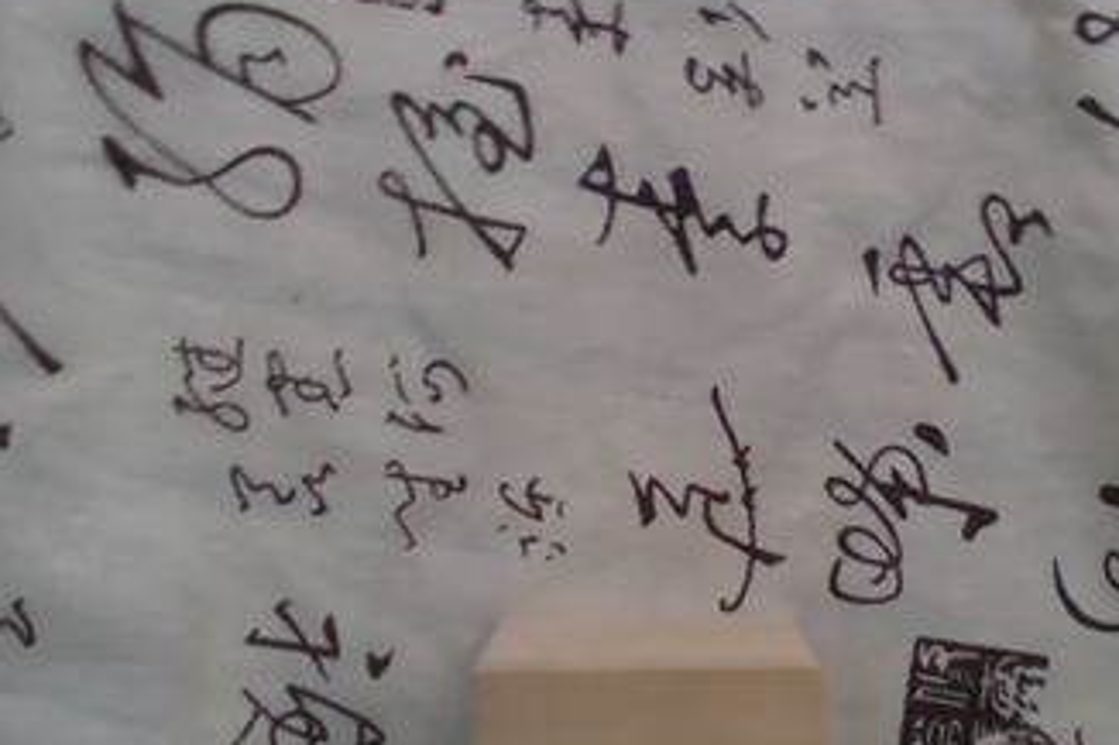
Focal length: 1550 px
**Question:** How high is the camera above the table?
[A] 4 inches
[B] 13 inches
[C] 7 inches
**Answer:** [B] 13 inches

